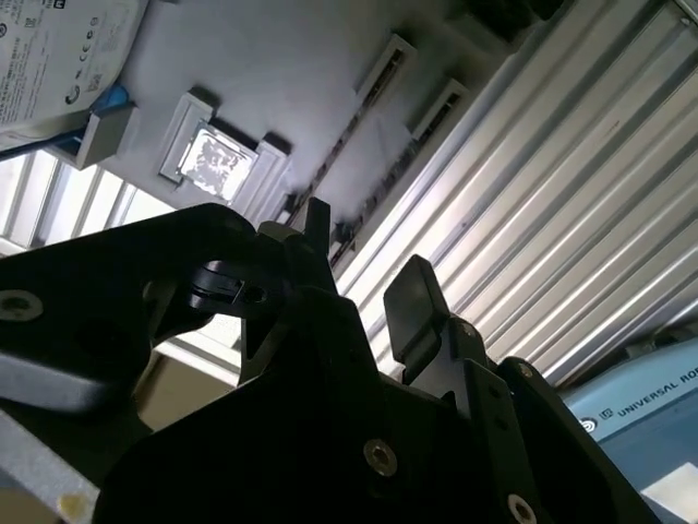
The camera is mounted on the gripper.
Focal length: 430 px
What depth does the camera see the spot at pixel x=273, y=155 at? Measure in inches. 9.8 inches
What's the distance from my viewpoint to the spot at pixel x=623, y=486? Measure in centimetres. 8.1 centimetres
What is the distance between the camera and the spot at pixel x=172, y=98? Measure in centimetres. 24.2 centimetres
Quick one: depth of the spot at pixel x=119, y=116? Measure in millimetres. 233 millimetres
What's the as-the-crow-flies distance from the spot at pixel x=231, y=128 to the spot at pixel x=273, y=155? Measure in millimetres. 29 millimetres
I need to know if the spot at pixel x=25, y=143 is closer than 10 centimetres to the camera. No
